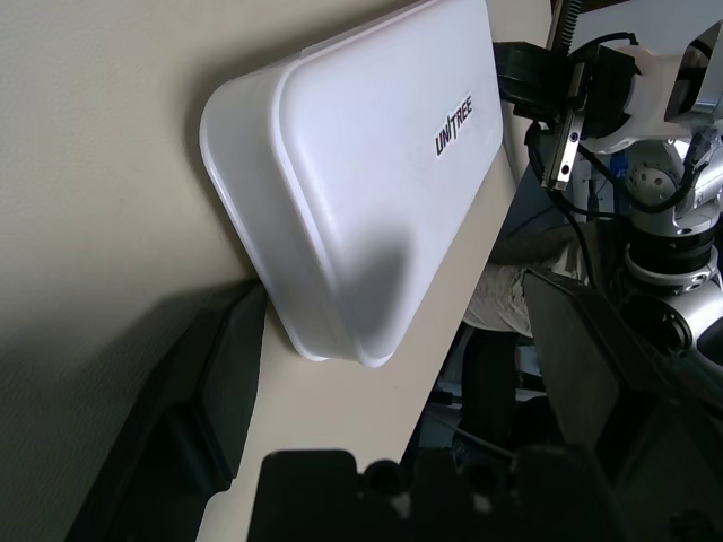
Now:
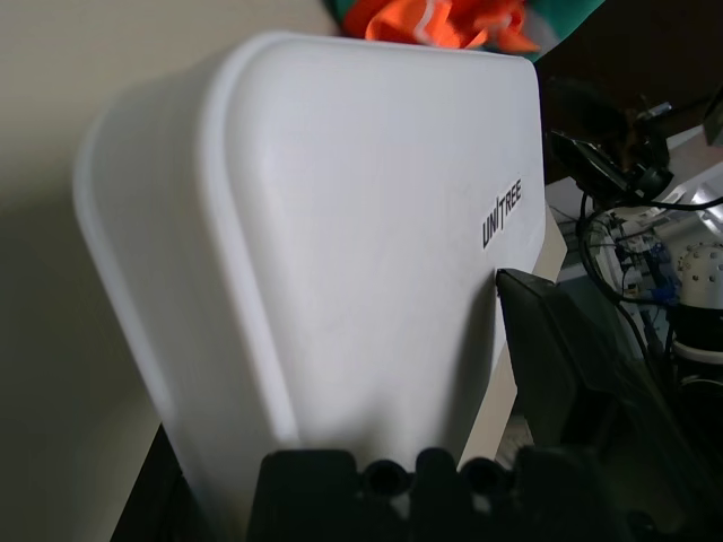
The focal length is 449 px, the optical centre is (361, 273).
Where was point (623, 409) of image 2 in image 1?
on the gripper
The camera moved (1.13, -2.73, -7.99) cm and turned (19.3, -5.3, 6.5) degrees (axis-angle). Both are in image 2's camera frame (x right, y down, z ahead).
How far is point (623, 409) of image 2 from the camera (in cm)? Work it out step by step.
In image 1: it moves with the camera, so can't triangulate
Depth by eye: about 7.5 cm
